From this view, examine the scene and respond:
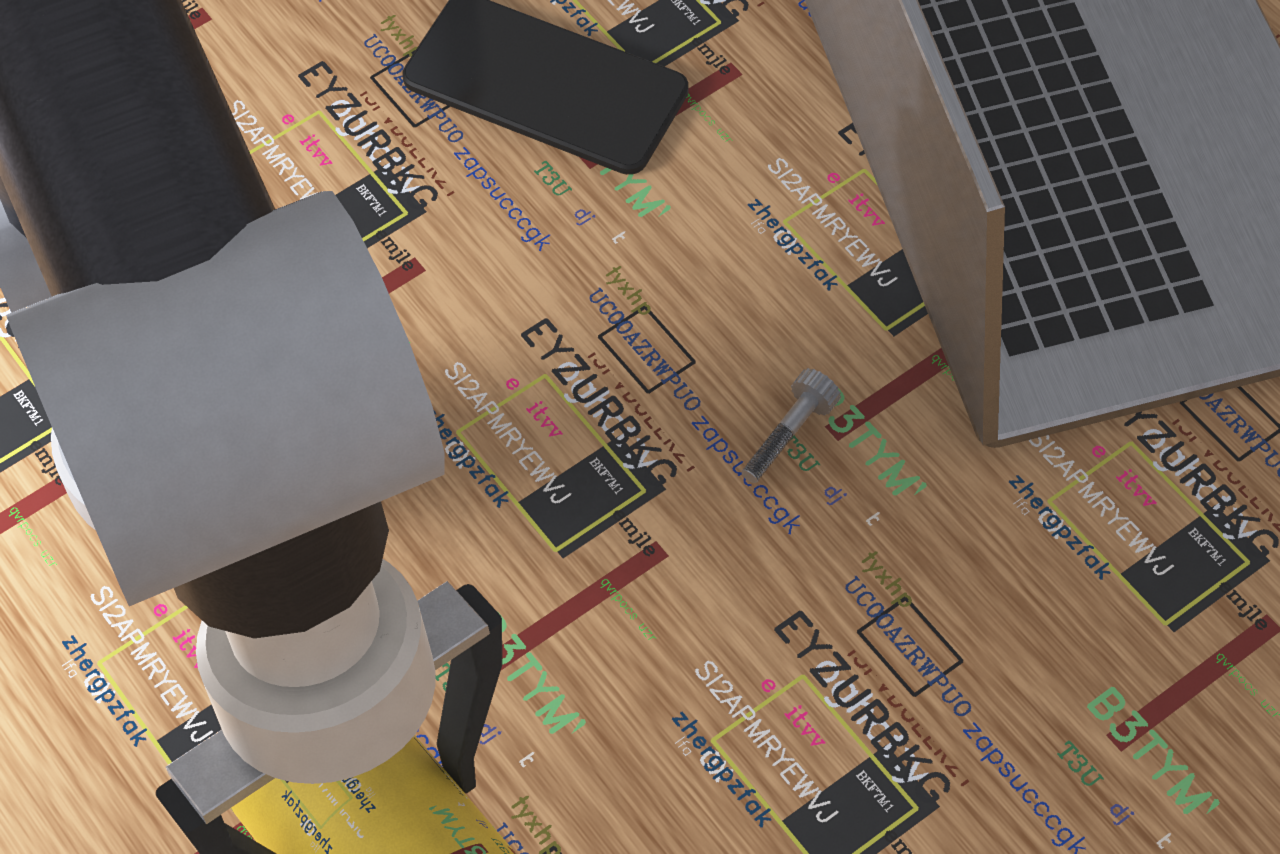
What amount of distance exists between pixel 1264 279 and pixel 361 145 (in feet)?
1.591

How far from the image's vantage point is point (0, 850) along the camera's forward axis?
119.0 cm

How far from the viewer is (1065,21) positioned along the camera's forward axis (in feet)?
4.609

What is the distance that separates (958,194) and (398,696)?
1.519 ft

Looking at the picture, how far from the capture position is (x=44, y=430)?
4.269 feet

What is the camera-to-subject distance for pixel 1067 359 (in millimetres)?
1299

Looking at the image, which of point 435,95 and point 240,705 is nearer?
point 240,705

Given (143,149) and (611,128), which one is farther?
(611,128)

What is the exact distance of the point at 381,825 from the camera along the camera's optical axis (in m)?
0.853

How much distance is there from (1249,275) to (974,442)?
173 mm

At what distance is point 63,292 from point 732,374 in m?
0.656

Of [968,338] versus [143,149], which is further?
[968,338]

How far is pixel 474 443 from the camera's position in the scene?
129.4cm

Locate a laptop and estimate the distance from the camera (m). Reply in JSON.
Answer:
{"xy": [1087, 187], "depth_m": 1.351}

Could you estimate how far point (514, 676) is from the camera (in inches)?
48.40

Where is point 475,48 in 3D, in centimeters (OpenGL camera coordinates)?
(-9.1, 20.9, -140.8)

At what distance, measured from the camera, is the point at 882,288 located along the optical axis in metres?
1.336

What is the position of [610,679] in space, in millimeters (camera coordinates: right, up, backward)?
(-14, -121, -1228)
